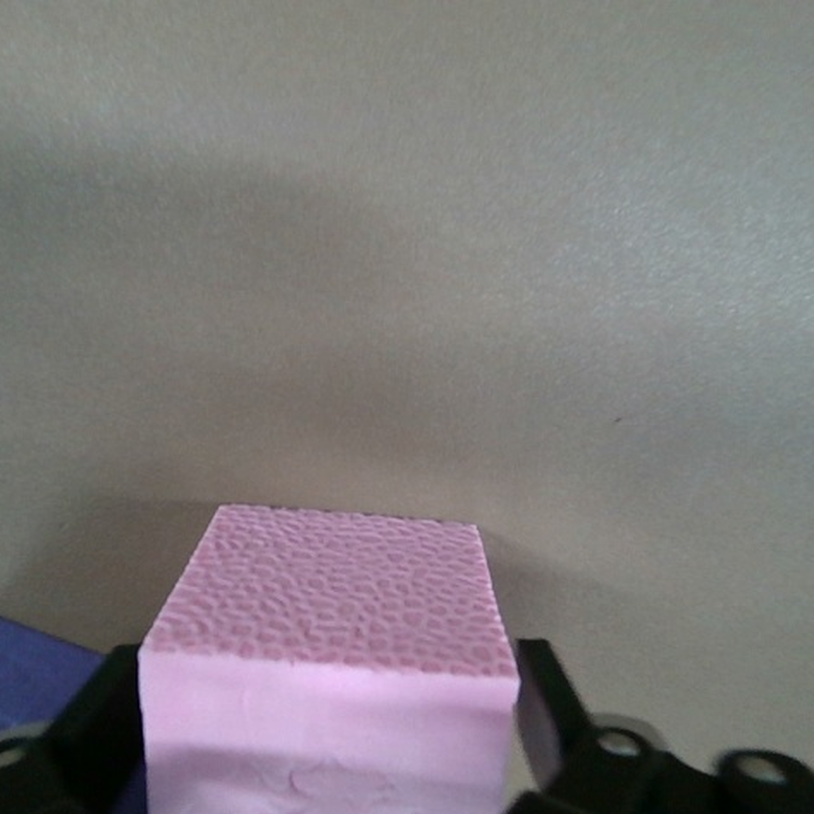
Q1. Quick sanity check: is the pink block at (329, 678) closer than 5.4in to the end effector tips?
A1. Yes

